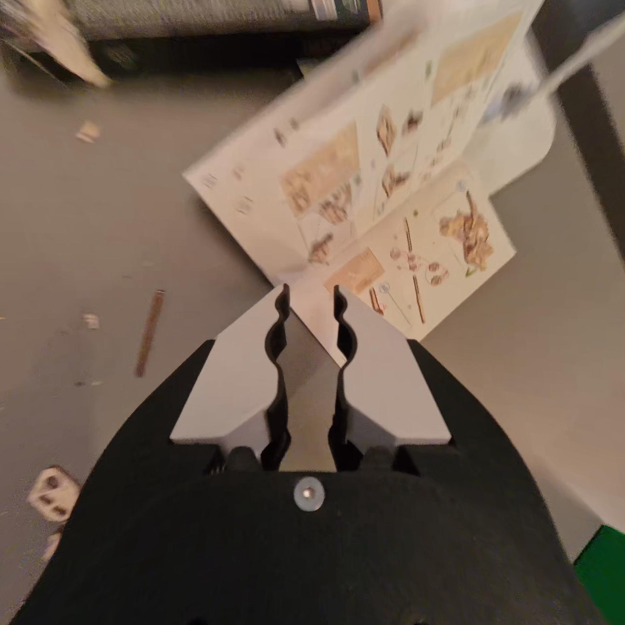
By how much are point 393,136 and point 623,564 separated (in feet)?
1.226

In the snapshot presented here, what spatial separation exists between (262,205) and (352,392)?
4.23 inches

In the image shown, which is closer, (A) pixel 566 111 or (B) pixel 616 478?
(A) pixel 566 111

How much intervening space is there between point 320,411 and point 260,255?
11.3cm

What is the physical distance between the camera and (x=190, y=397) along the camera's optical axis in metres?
0.072

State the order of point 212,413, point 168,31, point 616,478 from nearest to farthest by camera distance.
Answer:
point 212,413 → point 168,31 → point 616,478

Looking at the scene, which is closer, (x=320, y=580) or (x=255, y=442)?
(x=320, y=580)

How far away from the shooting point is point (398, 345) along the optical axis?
0.092m

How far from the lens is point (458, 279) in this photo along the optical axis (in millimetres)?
200

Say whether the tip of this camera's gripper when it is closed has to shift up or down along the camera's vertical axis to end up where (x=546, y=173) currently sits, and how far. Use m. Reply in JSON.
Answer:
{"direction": "up", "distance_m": 0.098}

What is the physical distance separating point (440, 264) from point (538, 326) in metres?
0.107

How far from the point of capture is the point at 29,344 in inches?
5.77

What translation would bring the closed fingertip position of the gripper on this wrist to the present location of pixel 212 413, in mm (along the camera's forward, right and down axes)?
(-84, -27, 41)

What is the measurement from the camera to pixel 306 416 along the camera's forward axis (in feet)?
0.595

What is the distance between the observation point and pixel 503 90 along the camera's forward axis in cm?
19.5

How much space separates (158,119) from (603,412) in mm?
416

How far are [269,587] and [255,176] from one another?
13.7cm

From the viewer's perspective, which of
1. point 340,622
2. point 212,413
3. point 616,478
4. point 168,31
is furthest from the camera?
point 616,478

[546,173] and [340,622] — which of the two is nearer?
[340,622]

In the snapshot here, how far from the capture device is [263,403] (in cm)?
7.1

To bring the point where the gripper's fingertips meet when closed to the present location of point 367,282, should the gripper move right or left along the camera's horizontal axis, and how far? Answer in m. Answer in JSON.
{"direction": "right", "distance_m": 0.038}

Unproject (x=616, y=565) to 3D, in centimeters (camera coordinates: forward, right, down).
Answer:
(21.7, 25.1, 20.9)

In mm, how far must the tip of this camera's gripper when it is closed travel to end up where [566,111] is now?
262

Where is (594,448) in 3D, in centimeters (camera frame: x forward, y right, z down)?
(23.6, 25.4, 12.2)

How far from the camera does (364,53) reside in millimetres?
147

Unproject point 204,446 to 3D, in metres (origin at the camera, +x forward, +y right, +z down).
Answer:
(0.061, -0.025, 0.031)

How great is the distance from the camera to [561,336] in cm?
22.4
